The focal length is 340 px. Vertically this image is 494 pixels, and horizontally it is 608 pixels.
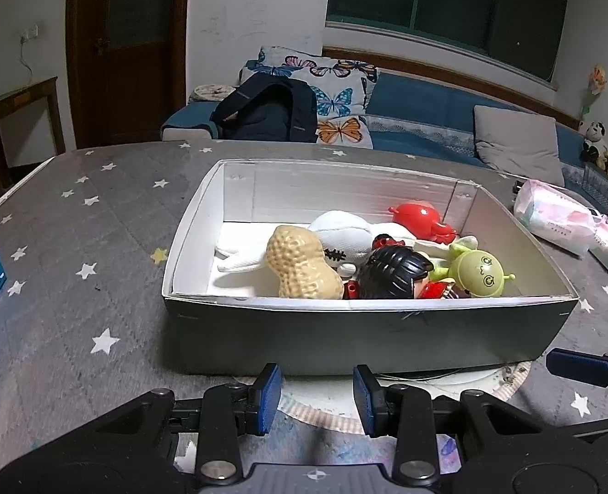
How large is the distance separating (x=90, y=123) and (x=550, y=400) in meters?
2.70

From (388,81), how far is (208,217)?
176.7 centimetres

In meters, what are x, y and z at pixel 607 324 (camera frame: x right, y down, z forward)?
(0.353, 0.076, 0.270)

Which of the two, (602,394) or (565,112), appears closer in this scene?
(602,394)

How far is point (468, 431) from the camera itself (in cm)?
7.2

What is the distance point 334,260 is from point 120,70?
2441 millimetres

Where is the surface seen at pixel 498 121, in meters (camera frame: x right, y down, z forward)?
(1.118, -0.775, 1.673)

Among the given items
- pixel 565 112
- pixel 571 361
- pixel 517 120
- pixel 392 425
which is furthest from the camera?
pixel 565 112

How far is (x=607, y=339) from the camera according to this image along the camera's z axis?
0.25 meters

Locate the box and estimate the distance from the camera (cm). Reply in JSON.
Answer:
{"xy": [362, 334], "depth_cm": 18.5}

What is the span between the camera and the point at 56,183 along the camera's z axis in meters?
0.45

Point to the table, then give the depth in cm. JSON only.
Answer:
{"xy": [64, 288], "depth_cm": 26.0}

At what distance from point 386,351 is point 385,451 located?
2.45 inches

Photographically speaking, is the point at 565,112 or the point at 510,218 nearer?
the point at 510,218

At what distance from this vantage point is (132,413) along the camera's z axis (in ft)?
0.25

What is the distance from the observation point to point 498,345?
0.21 m

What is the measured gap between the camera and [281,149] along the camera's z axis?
0.56 metres

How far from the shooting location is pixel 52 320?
0.749 feet

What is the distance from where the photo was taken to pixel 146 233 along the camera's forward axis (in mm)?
336
